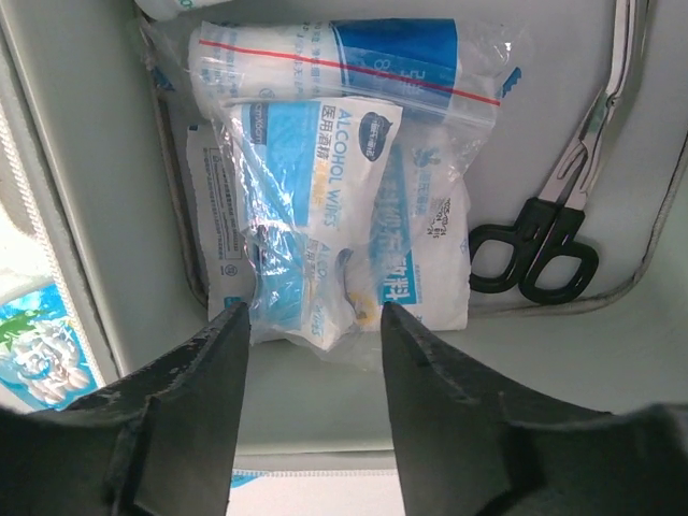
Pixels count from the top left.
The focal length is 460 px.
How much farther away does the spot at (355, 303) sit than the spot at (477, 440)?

13.1 cm.

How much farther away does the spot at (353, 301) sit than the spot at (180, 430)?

11.9 cm.

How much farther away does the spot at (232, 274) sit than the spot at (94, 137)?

6.9 cm.

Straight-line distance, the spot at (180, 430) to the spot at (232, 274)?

11.9 cm.

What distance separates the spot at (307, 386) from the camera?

18.6 cm.

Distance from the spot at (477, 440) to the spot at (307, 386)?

13.2 cm.

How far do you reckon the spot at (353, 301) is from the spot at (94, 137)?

11.2 cm.

